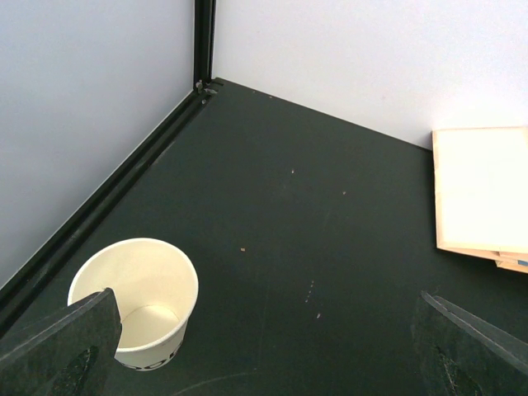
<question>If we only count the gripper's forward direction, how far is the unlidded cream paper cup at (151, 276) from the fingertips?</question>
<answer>Something like 6 in.</answer>
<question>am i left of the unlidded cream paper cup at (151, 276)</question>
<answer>no</answer>
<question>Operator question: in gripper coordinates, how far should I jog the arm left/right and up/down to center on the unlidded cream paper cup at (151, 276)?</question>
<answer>The gripper should go 4 in left and 4 in down.</answer>
